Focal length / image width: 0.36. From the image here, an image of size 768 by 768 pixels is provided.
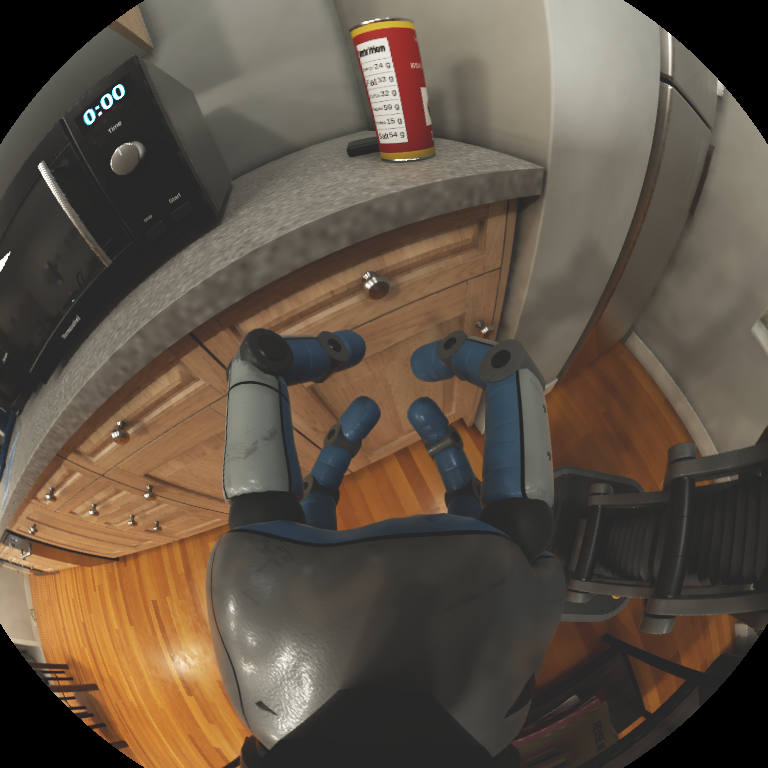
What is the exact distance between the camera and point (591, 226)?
1.075ft

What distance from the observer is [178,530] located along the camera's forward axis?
2.333ft

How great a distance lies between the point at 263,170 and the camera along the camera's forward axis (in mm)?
458

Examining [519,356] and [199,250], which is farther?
[199,250]

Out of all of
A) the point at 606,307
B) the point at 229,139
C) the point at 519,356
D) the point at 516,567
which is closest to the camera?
the point at 516,567

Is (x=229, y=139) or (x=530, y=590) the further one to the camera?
(x=229, y=139)

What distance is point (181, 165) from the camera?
17.8 cm

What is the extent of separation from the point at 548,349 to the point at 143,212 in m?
0.889

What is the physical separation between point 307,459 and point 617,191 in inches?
35.09

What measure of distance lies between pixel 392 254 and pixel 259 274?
0.549ft

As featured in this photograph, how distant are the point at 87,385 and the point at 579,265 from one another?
800mm

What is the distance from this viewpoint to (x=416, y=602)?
0.024 metres

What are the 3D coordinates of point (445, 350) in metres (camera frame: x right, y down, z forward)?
(0.022, -0.012, 0.094)

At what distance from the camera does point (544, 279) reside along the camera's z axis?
398 mm

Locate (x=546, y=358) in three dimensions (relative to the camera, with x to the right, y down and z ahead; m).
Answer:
(0.479, -0.075, 0.704)

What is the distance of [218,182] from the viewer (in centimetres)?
30.6

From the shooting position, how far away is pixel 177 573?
2.756ft

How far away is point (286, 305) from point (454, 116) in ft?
1.369

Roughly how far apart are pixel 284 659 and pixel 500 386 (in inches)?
2.71

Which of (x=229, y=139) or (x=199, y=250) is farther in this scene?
(x=229, y=139)

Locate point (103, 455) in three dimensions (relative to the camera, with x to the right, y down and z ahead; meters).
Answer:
(-0.532, 0.136, 0.307)

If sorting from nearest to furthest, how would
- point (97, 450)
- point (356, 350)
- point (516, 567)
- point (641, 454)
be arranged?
point (516, 567)
point (356, 350)
point (97, 450)
point (641, 454)

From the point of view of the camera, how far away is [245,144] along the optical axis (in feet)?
1.479
